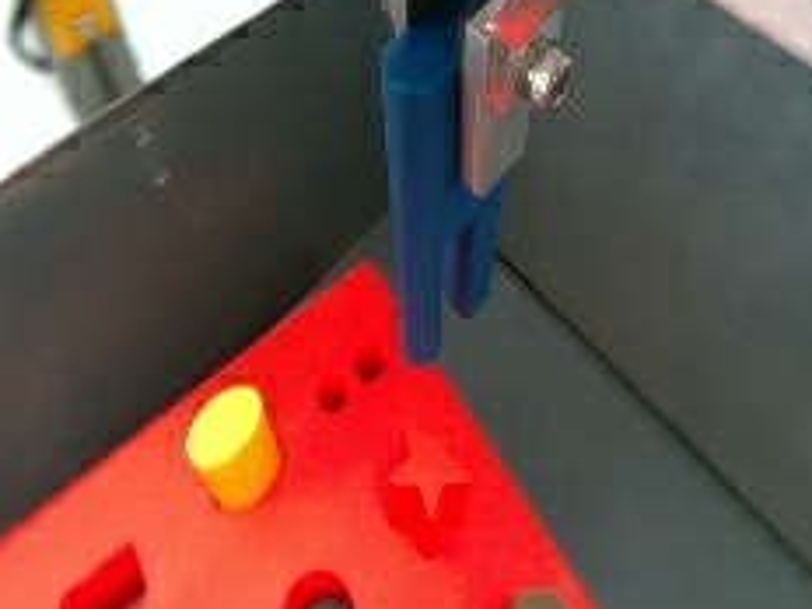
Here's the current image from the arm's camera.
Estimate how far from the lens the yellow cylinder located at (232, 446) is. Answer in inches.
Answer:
Depth: 9.5 inches.
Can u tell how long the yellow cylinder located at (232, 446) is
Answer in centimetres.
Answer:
It measures roughly 4.8 centimetres.
